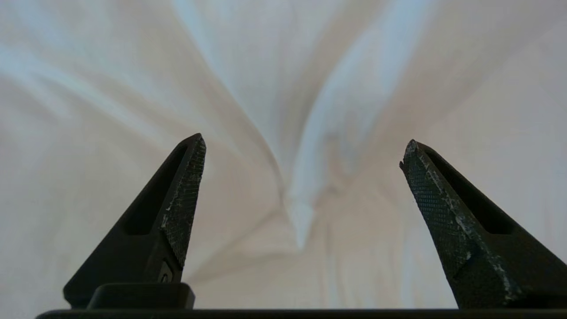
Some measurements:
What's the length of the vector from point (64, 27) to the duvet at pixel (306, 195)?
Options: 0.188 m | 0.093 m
0.188 m
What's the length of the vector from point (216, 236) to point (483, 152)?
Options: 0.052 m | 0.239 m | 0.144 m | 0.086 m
0.239 m
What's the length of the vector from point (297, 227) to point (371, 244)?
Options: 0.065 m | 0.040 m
0.065 m
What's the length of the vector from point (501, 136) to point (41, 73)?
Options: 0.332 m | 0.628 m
0.332 m
